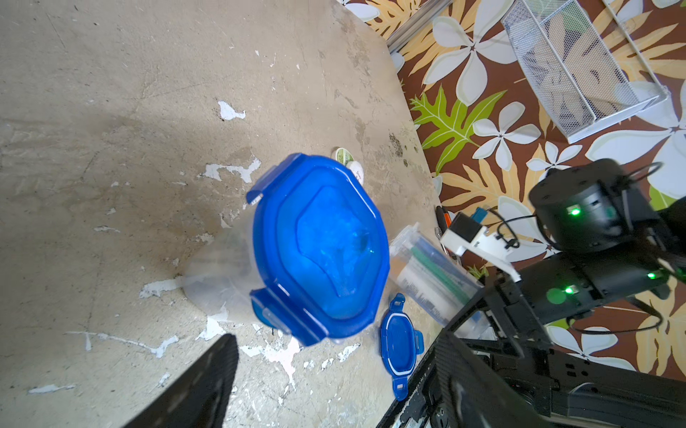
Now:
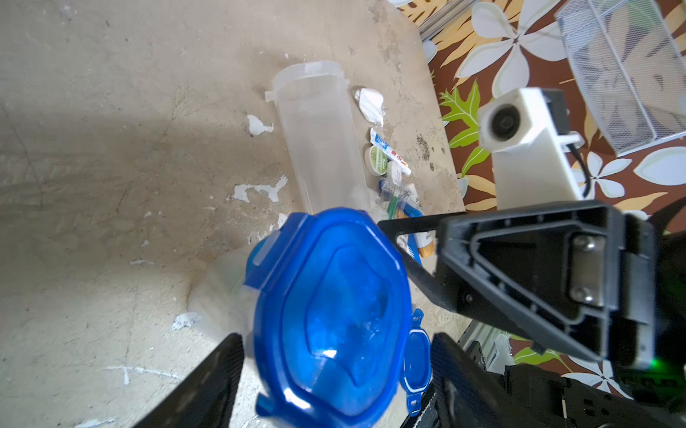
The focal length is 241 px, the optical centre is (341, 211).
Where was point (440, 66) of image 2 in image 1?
[408, 74]
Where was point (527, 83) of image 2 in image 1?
[486, 85]
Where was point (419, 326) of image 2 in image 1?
[401, 311]
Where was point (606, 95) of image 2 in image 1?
[554, 90]
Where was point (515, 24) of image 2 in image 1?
[470, 33]
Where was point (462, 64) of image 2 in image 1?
[427, 71]
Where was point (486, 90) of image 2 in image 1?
[450, 93]
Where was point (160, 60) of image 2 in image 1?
[130, 45]
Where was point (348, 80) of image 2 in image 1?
[319, 80]
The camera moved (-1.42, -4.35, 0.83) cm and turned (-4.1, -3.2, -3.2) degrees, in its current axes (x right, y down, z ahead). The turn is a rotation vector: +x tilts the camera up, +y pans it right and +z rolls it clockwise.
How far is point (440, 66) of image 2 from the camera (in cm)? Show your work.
In image 1: (408, 74)
Lens distortion: small, but non-square pixels can throw off triangulation
Depth ≈ 70.3 cm
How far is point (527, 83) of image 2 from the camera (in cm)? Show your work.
In image 1: (486, 85)
Lens distortion: small, but non-square pixels can throw off triangulation
Depth ≈ 56.9 cm
